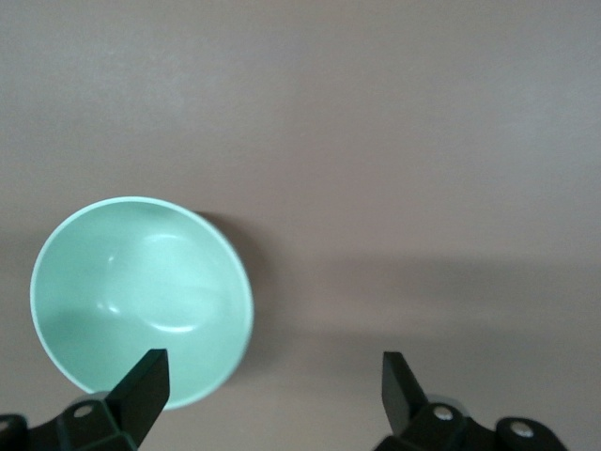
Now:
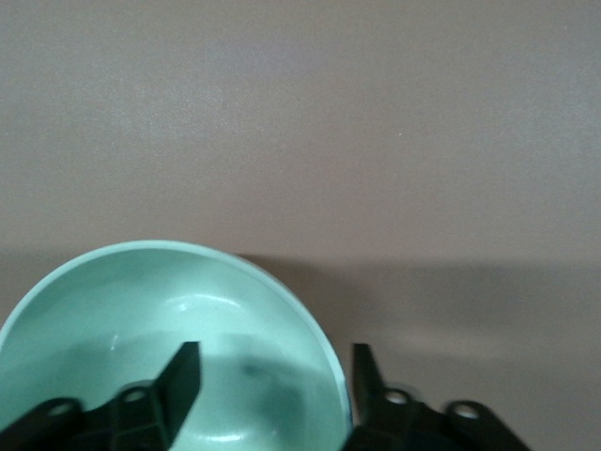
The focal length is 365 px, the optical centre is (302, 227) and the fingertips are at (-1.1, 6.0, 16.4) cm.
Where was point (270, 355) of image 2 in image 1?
[213, 279]
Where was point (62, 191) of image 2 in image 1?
[71, 163]
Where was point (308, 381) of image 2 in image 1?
[233, 300]
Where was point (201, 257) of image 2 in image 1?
[171, 210]
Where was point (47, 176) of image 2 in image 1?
[61, 152]
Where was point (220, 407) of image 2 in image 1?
[176, 310]
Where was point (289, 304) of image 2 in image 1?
[226, 253]
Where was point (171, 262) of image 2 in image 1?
[150, 210]
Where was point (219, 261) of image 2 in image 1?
[183, 215]
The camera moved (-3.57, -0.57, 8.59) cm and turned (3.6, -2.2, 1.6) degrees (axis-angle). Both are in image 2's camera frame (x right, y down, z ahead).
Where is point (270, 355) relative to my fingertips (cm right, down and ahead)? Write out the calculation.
In image 1: (213, 279)
Lens distortion: small
Without the rotation = (213, 279) rotated by (-3.6, 2.2, -1.6) degrees = (229, 304)
Parallax in y = 304 - 355 = -51 px
Pixels from centre = 304 - 227 = 77 px
Depth = (focal length × move down - pixels from centre × move ahead) / parallax = (365 × (-0.57) - 77 × 8.59) / (-51) = (-208.05 - 661.43) / (-51) = -869.48 / (-51) = 17.0 cm
Right of the camera = (x - centre x) × depth / focal length = (270 - 302) × 17.0 / 365 = -1.5 cm
Down from the camera = (y - centre y) × depth / focal length = (355 - 227) × 17.0 / 365 = 6.0 cm
Offset = (right, down, depth) - fingertips = (-1.5, 6.0, 17.0) - (-1.1, 6.0, 16.4) = (-0.4, 0.0, 0.6) cm
Between the fingers? maybe
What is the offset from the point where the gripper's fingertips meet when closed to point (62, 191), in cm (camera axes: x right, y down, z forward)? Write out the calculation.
In image 1: (71, 163)
Lens distortion: small
Without the rotation = (71, 163) rotated by (-3.6, 2.2, -1.6) degrees = (91, 194)
Parallax in x = 91 - 62 = 29 px
Pixels from centre = 91 - 302 = -211 px
Depth = (focal length × move right - pixels from centre × move ahead) / parallax = (365 × (-3.57) - (-211) × 8.59) / 29 = (-1303.05 - (-1812.49)) / 29 = 509.44 / 29 = 17.6 cm
Right of the camera ≈ -11.8 cm
Down from the camera ≈ -1.7 cm
Offset = (right, down, depth) - fingertips = (-11.8, -1.7, 17.6) - (-1.1, 6.0, 16.4) = (-10.7, -7.7, 1.2) cm
Between the fingers? no
